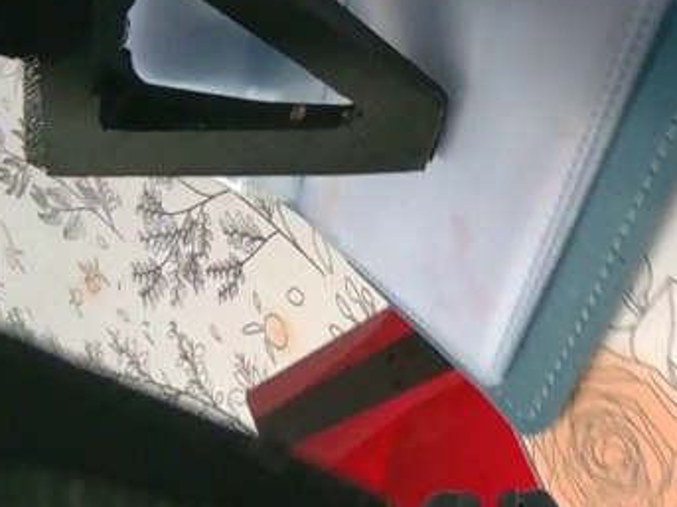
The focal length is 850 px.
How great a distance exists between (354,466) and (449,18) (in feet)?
0.351

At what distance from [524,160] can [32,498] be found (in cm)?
9.2

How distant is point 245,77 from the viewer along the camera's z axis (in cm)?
19.1

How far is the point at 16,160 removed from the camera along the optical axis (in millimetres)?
313

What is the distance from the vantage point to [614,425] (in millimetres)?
143

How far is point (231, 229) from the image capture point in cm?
22.1

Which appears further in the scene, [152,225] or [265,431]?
[152,225]

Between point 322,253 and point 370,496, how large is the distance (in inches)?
4.49

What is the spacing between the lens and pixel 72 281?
0.299m

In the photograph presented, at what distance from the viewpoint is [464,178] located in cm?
15.0

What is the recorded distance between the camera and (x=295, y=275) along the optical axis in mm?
205

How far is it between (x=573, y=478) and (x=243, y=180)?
106 millimetres

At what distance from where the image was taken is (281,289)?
0.210 m

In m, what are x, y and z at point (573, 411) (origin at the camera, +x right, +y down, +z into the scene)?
(0.043, 0.029, 0.149)

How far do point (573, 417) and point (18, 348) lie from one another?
0.343 feet

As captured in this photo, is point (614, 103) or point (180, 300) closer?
point (614, 103)

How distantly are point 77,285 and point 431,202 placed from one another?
0.173 meters

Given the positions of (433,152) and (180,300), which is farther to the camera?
(180,300)

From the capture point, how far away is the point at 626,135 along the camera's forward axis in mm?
124

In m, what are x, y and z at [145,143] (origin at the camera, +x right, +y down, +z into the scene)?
(-0.034, -0.020, 0.159)

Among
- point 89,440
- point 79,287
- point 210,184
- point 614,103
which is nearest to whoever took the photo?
point 89,440

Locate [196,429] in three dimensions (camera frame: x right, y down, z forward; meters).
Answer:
(-0.012, 0.015, 0.077)

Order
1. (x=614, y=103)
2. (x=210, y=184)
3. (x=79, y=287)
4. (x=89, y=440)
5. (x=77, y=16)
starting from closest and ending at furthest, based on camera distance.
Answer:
(x=89, y=440) < (x=614, y=103) < (x=77, y=16) < (x=210, y=184) < (x=79, y=287)
